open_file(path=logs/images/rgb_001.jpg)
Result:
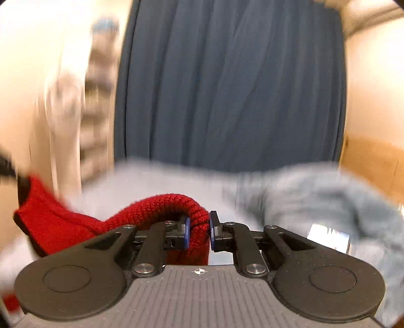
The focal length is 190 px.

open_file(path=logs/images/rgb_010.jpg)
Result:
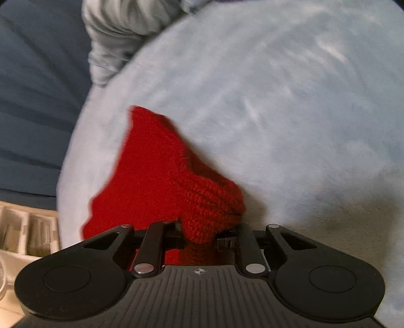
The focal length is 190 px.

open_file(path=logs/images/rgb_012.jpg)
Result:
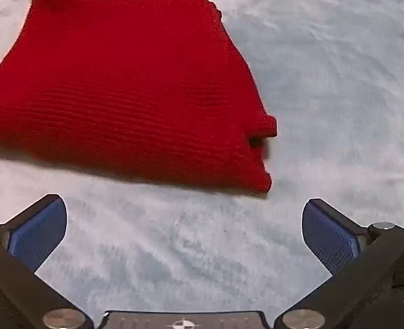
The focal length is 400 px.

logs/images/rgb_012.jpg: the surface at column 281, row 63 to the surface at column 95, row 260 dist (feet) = 1
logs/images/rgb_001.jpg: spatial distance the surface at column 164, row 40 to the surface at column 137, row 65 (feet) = 1
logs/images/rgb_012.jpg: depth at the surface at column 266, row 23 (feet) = 2
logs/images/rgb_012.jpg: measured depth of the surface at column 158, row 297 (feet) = 1
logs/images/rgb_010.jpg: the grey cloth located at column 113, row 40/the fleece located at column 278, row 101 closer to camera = fleece
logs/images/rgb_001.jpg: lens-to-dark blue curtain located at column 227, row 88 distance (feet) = 5
